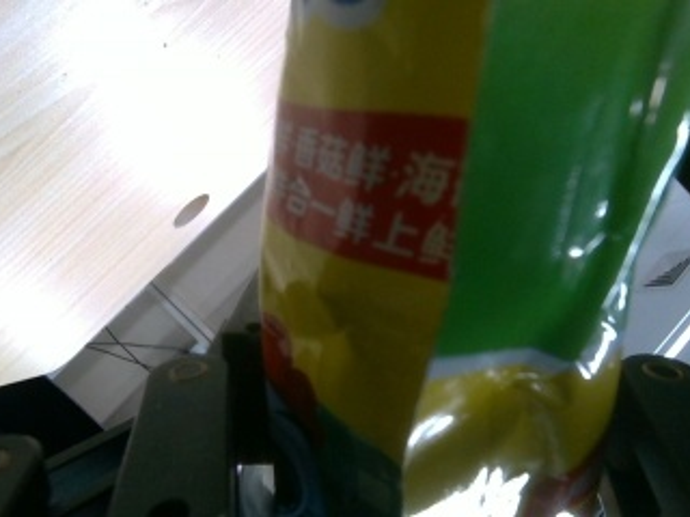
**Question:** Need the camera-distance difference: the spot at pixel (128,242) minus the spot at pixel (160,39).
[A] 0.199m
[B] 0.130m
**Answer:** [A]

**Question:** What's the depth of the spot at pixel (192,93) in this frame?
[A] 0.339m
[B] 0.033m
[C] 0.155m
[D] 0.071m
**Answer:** [A]

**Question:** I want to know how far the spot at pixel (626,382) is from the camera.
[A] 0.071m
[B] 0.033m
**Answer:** [A]

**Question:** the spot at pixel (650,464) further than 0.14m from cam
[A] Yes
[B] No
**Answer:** [B]

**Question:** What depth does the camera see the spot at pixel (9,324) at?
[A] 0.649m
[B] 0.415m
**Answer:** [B]

